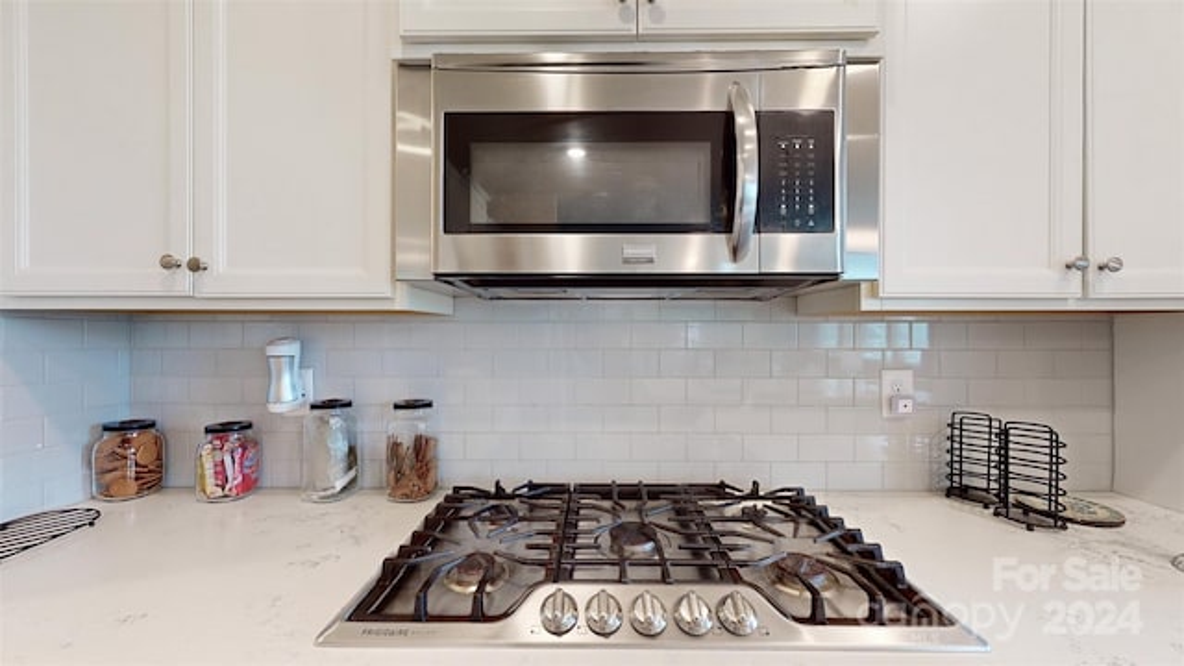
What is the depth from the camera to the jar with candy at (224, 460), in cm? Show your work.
Edge pixels: (229, 420), (229, 500)
Physical size across the line of sight ≈ 19.7 cm
Size in pixels = 500 − 420 = 80 px
Focal length ≈ 530 px
Distance = focal length × physical size ÷ size in pixels = 530 × 19.7 ÷ 80 = 130.5 cm
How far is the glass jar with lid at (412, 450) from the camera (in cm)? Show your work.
Edge pixels: (412, 398), (412, 502)
Physical size across the line of sight ≈ 25.6 cm
Size in pixels = 502 − 398 = 104 px
Distance = focal length × physical size ÷ size in pixels = 530 × 25.6 ÷ 104 = 130.5 cm
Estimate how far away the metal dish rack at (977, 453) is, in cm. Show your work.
Edge pixels: (975, 411), (972, 501)
Physical size across the line of sight ≈ 22.7 cm
Size in pixels = √((975 − 972)² + (501 − 411)²) = 90 px
Distance = focal length × physical size ÷ size in pixels = 530 × 22.7 ÷ 90 = 133.7 cm
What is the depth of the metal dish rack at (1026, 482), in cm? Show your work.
Edge pixels: (1031, 421), (1031, 530)
Physical size across the line of sight ≈ 25.5 cm
Size in pixels = 530 − 421 = 109 px
Distance = focal length × physical size ÷ size in pixels = 530 × 25.5 ÷ 109 = 124.0 cm
